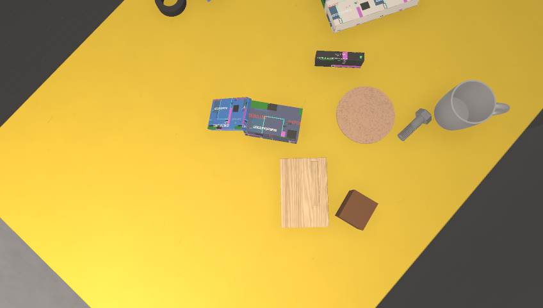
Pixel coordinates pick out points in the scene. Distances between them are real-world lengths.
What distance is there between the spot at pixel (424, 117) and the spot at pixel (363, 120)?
4 in.
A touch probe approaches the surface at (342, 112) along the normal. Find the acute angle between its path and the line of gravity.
0 deg.
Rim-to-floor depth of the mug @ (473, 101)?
3 in.
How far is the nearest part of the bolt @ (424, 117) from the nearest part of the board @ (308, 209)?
5 in.
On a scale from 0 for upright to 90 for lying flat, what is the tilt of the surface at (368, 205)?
90 deg.
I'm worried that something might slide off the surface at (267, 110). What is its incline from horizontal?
0 deg.
